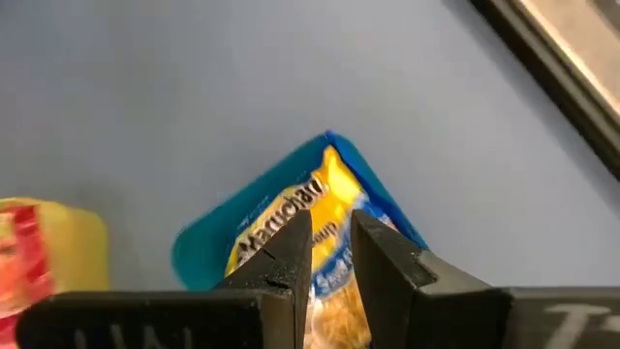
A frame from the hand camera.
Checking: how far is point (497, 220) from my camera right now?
approx. 243 mm
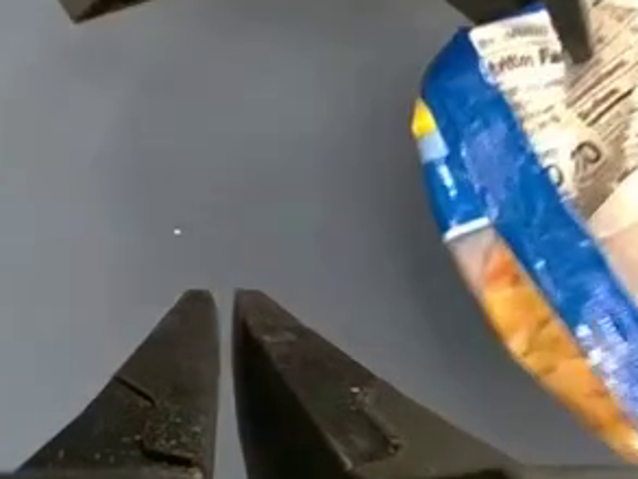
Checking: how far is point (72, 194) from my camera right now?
approx. 202 mm
